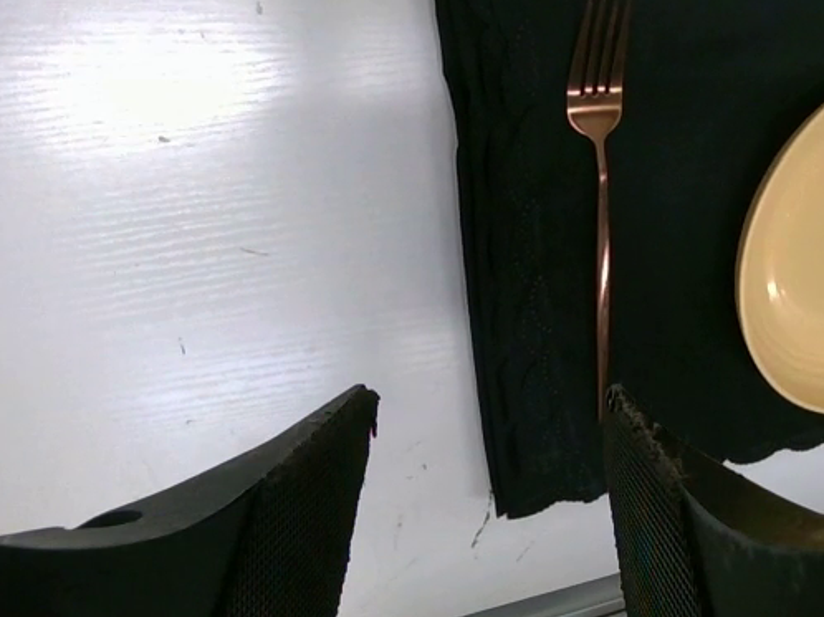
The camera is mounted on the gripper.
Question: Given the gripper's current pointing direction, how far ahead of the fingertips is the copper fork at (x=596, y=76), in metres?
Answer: 0.186m more.

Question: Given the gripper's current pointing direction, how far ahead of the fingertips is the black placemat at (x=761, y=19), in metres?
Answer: 0.222m more.

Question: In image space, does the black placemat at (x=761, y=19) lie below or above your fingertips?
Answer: The black placemat at (x=761, y=19) appears above the fingertips in the picture.

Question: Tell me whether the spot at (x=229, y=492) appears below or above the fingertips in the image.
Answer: The spot at (x=229, y=492) appears below the fingertips in the image.

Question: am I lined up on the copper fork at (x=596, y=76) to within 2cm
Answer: nope

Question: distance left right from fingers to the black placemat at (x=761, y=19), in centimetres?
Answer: About 12.2cm to the right, I think.

